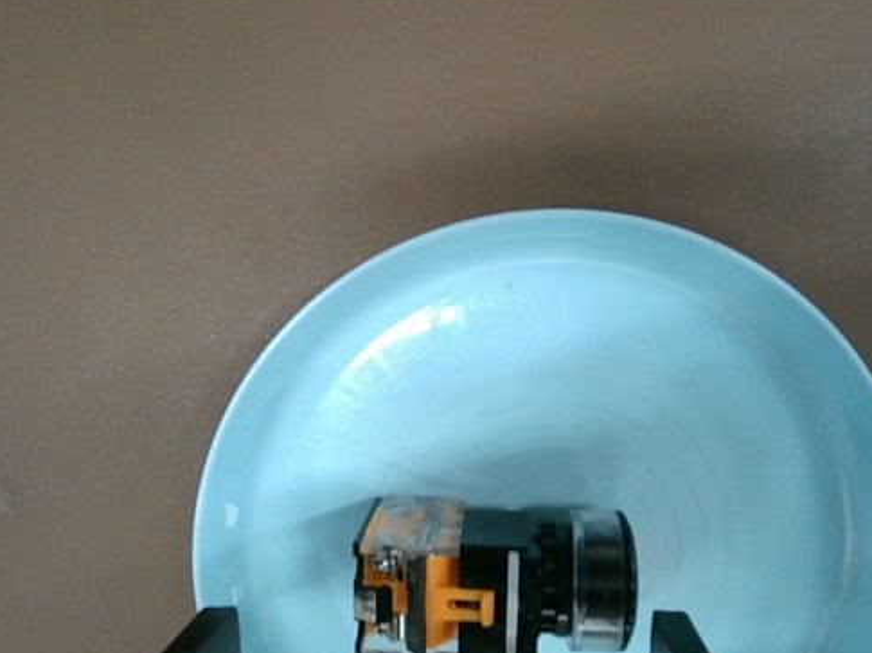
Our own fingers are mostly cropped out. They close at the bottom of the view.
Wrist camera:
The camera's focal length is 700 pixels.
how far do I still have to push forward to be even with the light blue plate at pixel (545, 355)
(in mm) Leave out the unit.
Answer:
19
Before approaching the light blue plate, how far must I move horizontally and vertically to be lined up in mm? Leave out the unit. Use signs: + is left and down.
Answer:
-25, -68
